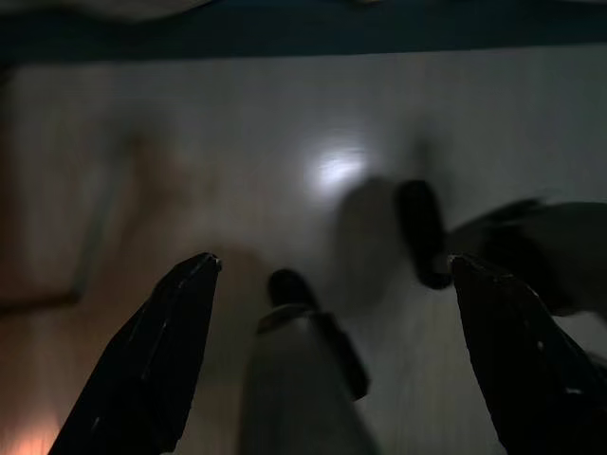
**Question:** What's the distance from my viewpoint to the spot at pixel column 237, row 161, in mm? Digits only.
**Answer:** 619

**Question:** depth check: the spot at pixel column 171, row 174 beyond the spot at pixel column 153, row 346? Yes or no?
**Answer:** yes

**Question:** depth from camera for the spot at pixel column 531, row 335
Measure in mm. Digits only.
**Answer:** 73

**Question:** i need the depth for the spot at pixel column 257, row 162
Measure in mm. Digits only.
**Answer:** 621

